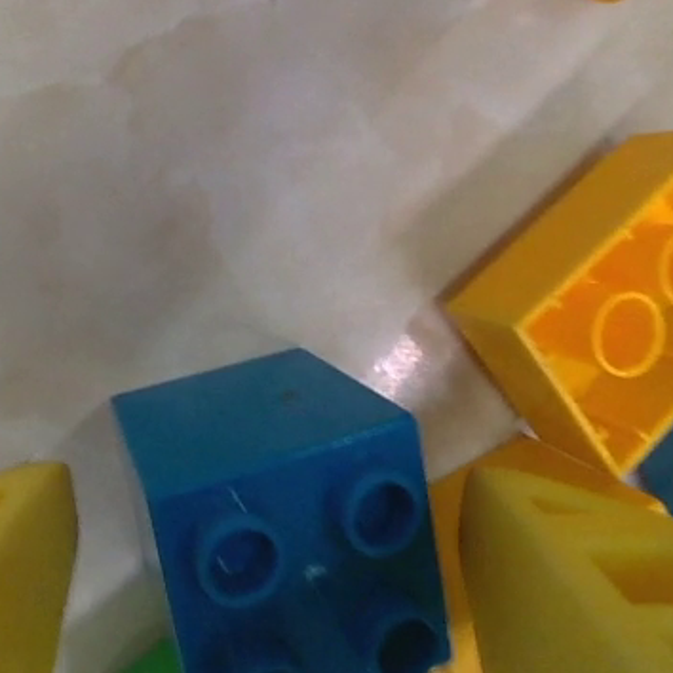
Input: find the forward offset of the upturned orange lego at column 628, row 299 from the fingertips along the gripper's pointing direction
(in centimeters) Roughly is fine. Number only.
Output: 3
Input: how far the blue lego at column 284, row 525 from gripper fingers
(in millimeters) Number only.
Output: 16
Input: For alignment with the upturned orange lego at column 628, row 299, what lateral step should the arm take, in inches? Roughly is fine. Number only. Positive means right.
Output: 2
